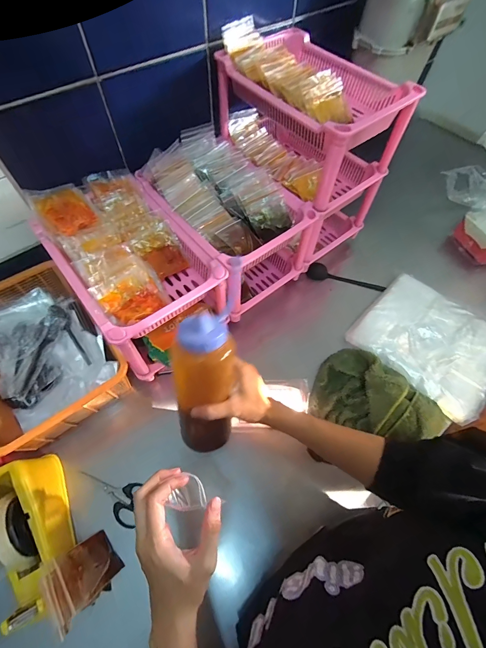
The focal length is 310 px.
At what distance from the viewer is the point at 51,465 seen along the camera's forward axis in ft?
1.57

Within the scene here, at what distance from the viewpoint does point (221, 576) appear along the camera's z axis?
44.8cm

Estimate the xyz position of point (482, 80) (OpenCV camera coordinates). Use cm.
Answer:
(72.9, -73.9, 92.9)

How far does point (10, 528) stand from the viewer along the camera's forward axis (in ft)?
1.24

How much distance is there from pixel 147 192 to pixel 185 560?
564 mm

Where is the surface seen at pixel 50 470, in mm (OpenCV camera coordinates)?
(-299, 227, 474)

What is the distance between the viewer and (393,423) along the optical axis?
0.50 m

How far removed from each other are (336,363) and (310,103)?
43.4 cm

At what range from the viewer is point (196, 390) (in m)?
0.41

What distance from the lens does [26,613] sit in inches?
13.79

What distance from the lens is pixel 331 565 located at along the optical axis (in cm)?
32.0

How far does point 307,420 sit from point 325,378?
0.17 metres

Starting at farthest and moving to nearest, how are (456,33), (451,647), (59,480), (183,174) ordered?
(456,33) → (183,174) → (59,480) → (451,647)

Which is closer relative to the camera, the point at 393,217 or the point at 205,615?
the point at 205,615

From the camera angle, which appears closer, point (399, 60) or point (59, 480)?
point (59, 480)

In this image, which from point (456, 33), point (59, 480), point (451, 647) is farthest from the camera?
point (456, 33)

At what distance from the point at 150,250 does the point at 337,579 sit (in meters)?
0.50

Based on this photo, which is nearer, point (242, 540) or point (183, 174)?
point (242, 540)

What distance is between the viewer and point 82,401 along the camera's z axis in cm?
48.4

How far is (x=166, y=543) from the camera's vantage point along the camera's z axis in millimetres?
294

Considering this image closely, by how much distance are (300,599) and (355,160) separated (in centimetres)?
71.7

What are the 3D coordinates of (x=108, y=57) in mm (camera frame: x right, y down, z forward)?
(-344, -684, 785)

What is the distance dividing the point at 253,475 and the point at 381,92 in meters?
0.69
